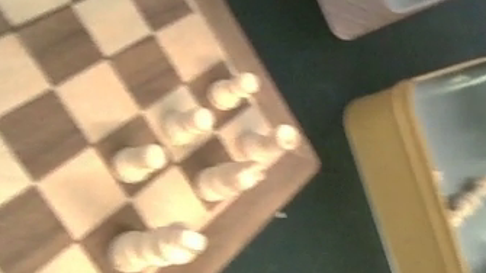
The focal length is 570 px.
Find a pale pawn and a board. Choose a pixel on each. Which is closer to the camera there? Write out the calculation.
Pale pawn: at (228, 92), depth ~ 29.3 cm
Board: at (16, 16), depth ~ 24.1 cm
Compare the depths: 24.1 < 29.3
Closer: board
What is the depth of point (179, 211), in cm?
27.2
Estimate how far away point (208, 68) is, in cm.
30.2
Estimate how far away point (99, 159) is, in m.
0.251
